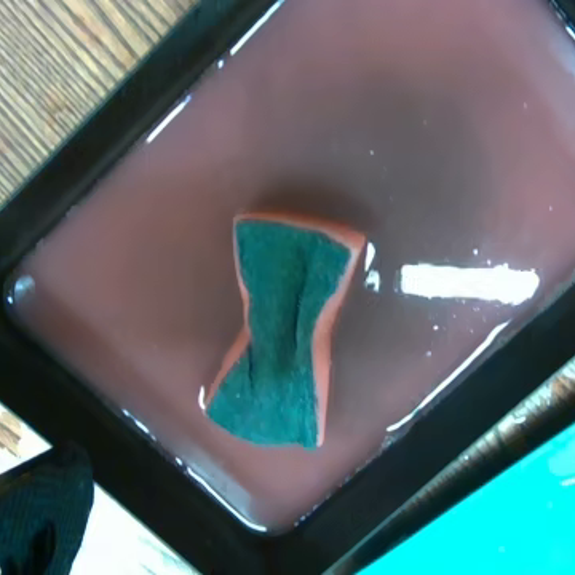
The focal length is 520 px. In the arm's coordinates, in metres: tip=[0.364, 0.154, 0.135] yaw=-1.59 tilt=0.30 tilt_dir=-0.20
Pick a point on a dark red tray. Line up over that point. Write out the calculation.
Dark red tray: at (72, 240)
Going straight down, the gripper lands at: (325, 326)
Gap right in the image ≈ -0.108 m
Gap up in the image ≈ 0.032 m
Image right, in the arm's axes = (cos(yaw), sin(yaw)) = (cos(-1.59), sin(-1.59)) = (-0.019, -1.000)
Image up, in the arm's axes = (-sin(yaw), cos(yaw)) = (1.000, -0.019)
Move = gap right × image right + gap up × image up = -0.108 × (-0.019, -1.000) + 0.032 × (1.000, -0.019) = (0.034, 0.107) m
New position = tip + move = (0.364, 0.154) + (0.034, 0.107) = (0.398, 0.261) m
Length of the move = √(0.034² + 0.107²) = 0.112 m
Lined up to begin with (within 0.02 m)? 0.112 ≥ 0.02, so no
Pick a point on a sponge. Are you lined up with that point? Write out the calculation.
Sponge: at (281, 326)
Going straight down, the gripper lands at: (325, 326)
Gap right in the image ≈ -0.017 m
Gap up in the image ≈ 0.001 m
Image right, in the arm's axes = (cos(yaw), sin(yaw)) = (cos(-1.59), sin(-1.59)) = (-0.019, -1.000)
Image up, in the arm's axes = (-sin(yaw), cos(yaw)) = (1.000, -0.019)
Move = gap right × image right + gap up × image up = -0.017 × (-0.019, -1.000) + 0.001 × (1.000, -0.019) = (0.001, 0.017) m
New position = tip + move = (0.364, 0.154) + (0.001, 0.017) = (0.365, 0.171) m
Length of the move = √(0.001² + 0.017²) = 0.017 m
Lined up (within 0.02 m)? 0.017 < 0.02, so yes
